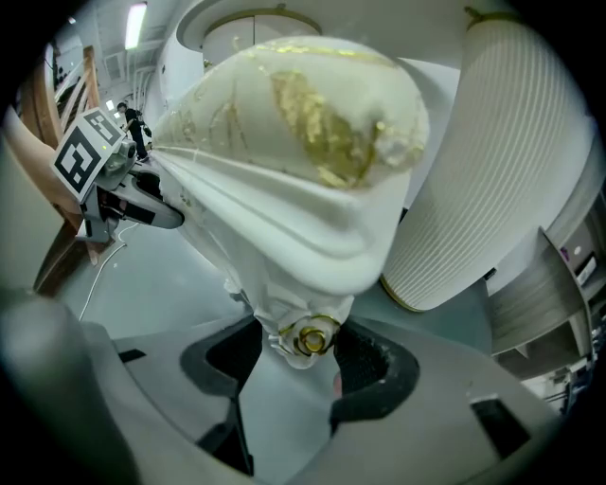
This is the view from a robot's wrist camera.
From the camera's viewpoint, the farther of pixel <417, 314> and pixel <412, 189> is pixel <412, 189>.
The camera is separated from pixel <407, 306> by 36 cm.
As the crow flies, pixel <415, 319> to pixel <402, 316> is 5 cm.
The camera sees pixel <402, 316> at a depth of 37 cm.
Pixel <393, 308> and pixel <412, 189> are 55 cm apart.
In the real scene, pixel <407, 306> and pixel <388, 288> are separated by 8 cm, point to point.
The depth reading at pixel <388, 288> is 39 cm.
